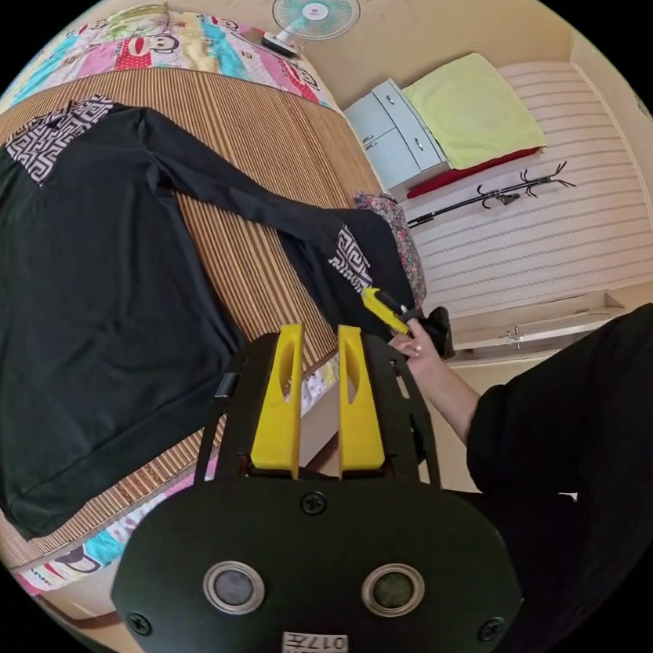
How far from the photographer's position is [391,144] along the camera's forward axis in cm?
139.6

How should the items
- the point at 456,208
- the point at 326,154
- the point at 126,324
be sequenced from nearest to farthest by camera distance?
the point at 126,324, the point at 326,154, the point at 456,208

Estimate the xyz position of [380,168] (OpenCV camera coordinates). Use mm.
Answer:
(459, -1336, 1558)

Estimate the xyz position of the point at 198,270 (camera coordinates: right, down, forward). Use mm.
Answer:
(-174, -78, 266)

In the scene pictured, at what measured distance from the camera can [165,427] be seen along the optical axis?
208 mm

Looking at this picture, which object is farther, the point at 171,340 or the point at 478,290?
the point at 478,290

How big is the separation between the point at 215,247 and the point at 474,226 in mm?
2326

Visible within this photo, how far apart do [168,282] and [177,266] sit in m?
0.03

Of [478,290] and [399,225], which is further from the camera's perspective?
[478,290]

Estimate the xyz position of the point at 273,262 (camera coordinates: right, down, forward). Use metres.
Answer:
(-0.096, -0.118, 0.388)

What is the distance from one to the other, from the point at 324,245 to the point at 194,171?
0.27 metres

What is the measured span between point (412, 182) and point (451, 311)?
4.734 ft

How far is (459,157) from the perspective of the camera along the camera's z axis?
1.27 m

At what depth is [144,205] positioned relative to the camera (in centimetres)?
22.0

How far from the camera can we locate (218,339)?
27.5 centimetres

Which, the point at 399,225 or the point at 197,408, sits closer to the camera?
the point at 197,408

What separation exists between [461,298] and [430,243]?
0.69 metres

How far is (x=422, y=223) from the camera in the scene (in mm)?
1865

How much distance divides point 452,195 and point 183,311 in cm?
228.1

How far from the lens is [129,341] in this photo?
19.6cm

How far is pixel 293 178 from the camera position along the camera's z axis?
1.511ft

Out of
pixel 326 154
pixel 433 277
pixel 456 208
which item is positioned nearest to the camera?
pixel 326 154

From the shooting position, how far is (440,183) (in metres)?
1.57
